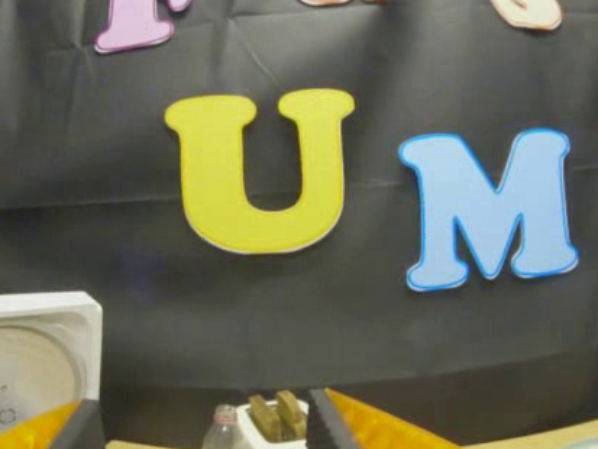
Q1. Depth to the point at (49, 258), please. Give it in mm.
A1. ~836 mm

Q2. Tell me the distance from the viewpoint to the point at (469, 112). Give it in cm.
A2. ~80.8 cm

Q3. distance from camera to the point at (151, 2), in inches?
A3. ~35.8 in

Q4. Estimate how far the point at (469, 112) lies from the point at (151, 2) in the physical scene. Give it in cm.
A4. ~74.6 cm

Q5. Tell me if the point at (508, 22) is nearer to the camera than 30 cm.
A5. no

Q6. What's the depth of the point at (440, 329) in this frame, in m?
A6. ~0.782 m

